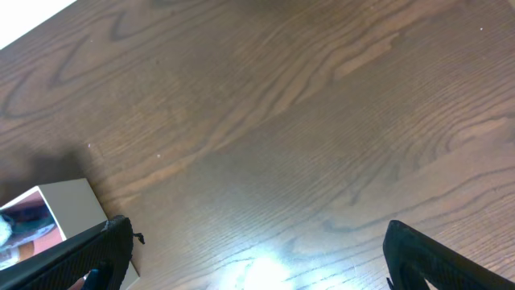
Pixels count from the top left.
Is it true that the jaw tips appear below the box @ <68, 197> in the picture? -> yes
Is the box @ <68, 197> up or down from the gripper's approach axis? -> down
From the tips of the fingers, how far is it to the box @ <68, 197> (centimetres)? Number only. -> 40.1
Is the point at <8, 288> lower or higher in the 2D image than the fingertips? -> lower
